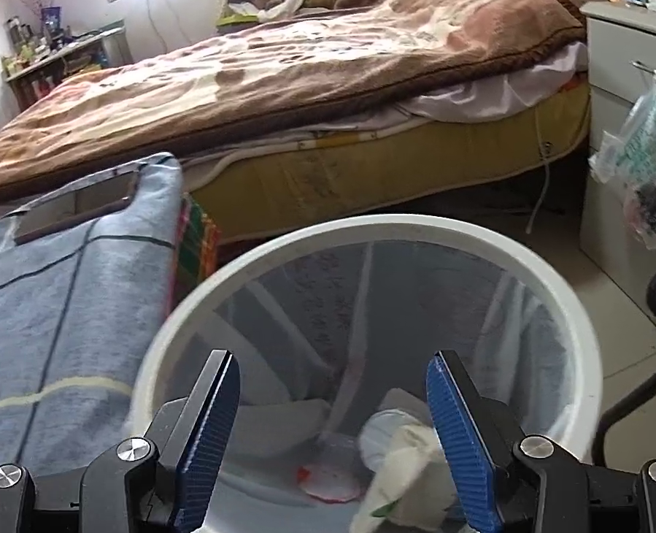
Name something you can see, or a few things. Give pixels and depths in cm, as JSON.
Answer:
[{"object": "red-edged lid", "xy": [329, 482], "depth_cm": 30.7}, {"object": "bed", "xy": [309, 74], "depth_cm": 90.8}, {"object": "white trash bin", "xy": [572, 342], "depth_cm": 19.2}]

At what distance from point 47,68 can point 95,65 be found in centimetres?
35.1

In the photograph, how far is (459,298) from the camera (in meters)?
0.293

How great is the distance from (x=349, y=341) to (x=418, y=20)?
118.2cm

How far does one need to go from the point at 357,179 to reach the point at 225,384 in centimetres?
73.2

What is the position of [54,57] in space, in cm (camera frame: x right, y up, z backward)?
(-157.9, 119.0, -204.3)

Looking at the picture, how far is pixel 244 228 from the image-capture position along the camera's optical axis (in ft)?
2.721

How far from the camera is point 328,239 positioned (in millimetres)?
309

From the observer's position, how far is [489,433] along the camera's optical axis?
0.270 feet

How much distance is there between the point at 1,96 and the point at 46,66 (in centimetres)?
34.2

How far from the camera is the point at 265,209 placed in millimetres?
818

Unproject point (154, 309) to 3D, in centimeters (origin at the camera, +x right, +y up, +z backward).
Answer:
(-12.5, -3.2, -30.9)

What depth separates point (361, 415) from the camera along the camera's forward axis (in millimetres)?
351

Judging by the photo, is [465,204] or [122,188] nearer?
[122,188]

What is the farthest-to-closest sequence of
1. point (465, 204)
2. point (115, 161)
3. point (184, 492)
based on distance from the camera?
point (465, 204) > point (115, 161) > point (184, 492)

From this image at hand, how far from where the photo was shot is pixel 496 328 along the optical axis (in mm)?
275

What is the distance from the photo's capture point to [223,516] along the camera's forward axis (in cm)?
18.0
